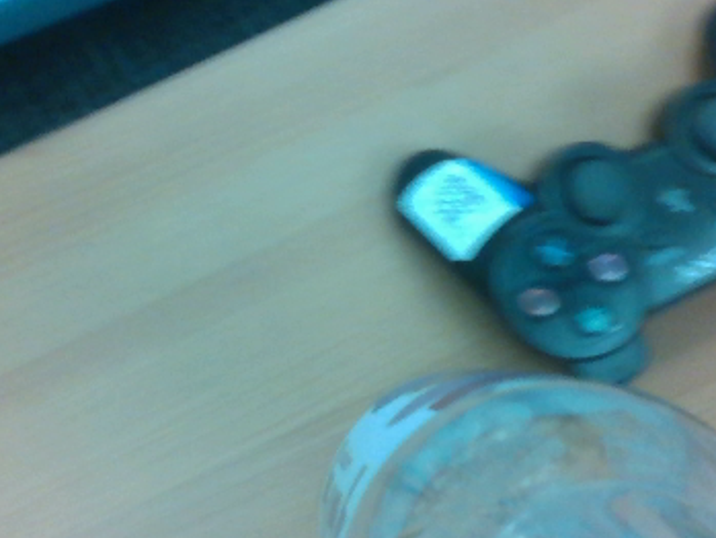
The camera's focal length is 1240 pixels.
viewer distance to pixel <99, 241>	41.2 centimetres
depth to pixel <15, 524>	40.1 centimetres
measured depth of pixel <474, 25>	42.8 centimetres
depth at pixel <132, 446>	40.6 centimetres
